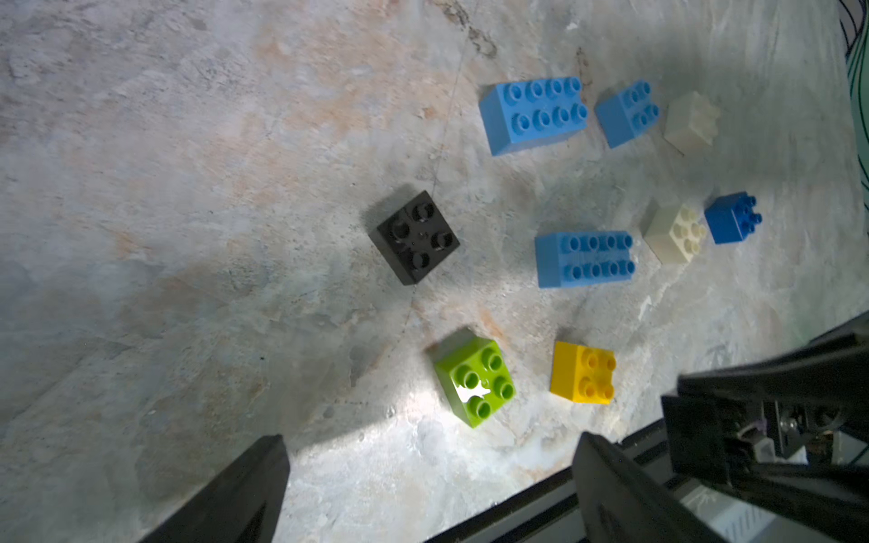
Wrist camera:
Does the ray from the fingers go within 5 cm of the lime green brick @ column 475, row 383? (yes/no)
Yes.
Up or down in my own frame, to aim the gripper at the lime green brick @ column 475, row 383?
Down.
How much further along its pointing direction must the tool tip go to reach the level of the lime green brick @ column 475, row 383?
Approx. 5.1 cm.
